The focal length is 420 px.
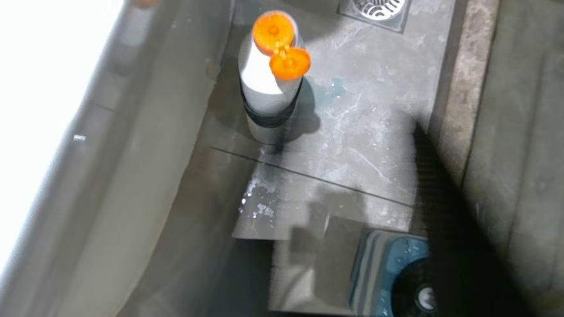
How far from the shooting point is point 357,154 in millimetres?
566

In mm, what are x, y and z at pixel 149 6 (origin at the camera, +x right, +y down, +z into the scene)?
(-57, -66, 181)

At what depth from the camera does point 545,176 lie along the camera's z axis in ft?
1.807

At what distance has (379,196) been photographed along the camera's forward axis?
56.0 cm

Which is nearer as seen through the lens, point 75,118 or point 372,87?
point 75,118

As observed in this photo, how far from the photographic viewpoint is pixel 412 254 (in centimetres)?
38.7

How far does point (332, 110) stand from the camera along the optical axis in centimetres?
57.2

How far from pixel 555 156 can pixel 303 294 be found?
0.396 metres

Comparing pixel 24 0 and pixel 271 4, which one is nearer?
pixel 24 0

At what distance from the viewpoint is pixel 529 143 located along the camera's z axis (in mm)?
555

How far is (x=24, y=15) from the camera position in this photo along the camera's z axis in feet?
0.500

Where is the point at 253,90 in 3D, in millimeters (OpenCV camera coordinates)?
(-24, -58, 354)

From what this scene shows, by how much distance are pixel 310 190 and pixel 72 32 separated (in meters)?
0.431

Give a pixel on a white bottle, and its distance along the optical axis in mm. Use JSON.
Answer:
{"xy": [270, 77], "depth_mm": 335}

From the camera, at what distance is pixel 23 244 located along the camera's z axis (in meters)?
0.151

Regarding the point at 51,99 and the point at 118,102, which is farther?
the point at 118,102

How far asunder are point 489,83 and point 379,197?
21.1cm

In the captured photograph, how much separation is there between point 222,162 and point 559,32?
0.526m
